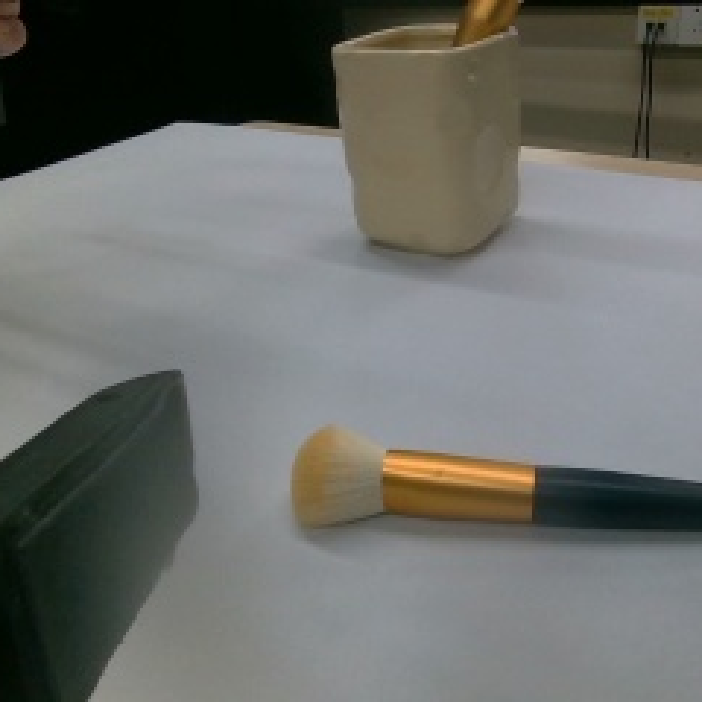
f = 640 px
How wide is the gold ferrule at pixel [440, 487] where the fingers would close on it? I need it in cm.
~1.8 cm.

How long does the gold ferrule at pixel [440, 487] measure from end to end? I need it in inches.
~1.7 in.

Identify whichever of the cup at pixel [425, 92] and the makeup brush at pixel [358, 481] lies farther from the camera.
The cup.

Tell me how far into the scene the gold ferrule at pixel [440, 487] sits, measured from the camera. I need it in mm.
~192 mm.

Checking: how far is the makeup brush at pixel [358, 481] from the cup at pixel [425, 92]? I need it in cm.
~19.8 cm.

